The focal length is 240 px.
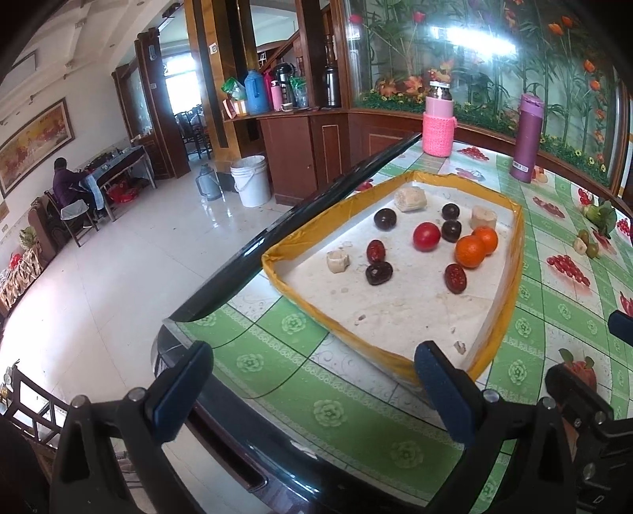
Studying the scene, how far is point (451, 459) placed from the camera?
0.311 ft

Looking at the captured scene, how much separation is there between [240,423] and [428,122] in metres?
0.613

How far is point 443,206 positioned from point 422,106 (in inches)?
46.22

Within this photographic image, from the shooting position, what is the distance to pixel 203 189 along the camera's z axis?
211.7 centimetres

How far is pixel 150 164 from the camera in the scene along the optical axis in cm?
278.3

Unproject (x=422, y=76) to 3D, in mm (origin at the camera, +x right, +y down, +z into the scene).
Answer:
(578, -996, 963)

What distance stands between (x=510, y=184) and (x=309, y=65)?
142.4 centimetres

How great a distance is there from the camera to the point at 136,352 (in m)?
0.964

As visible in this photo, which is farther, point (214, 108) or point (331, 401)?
point (214, 108)

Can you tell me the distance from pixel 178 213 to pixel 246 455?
246.7 cm

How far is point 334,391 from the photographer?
0.148 m

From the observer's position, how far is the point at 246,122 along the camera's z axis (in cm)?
178.9

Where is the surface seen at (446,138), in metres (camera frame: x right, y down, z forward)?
(0.300, -0.279, 0.457)

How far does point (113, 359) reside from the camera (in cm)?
92.1

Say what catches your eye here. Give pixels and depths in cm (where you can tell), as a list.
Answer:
- purple flask [529,138]
- pink knit-sleeved jar [437,126]: 44.4 cm
- seated person [68,185]
- red tomato [426,236]: 23.6 cm
- white bucket [250,180]: 178.5 cm

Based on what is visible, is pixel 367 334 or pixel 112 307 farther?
pixel 112 307

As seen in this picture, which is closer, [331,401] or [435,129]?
[331,401]

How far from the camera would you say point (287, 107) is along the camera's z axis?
1383mm
